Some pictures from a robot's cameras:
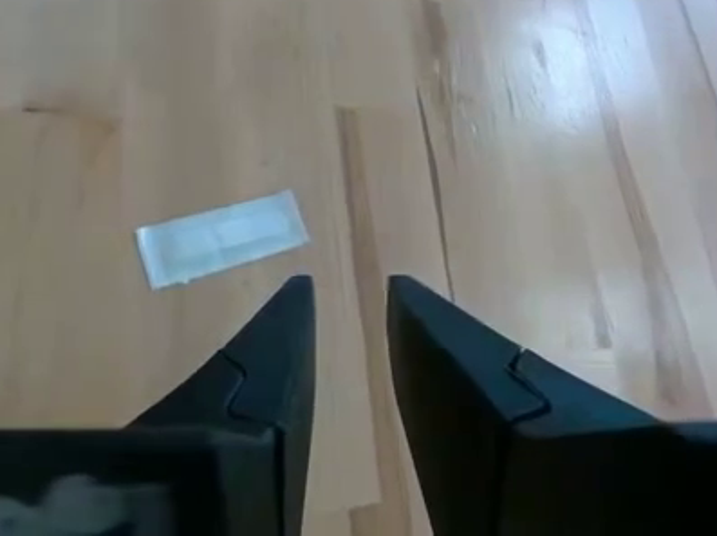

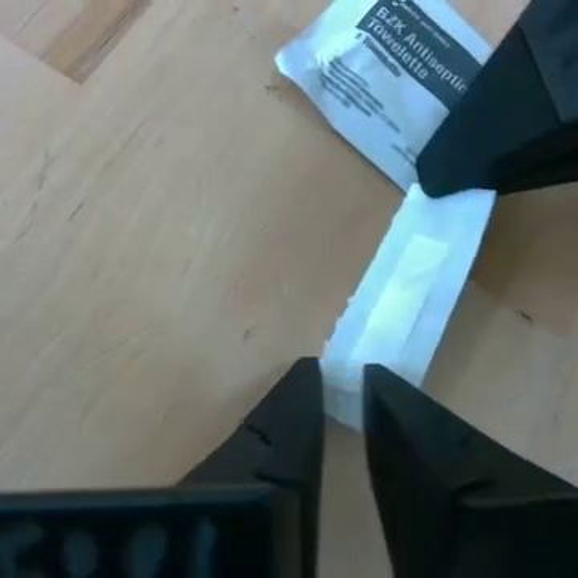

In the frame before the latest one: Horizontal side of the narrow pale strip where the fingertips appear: right
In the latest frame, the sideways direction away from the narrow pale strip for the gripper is left.
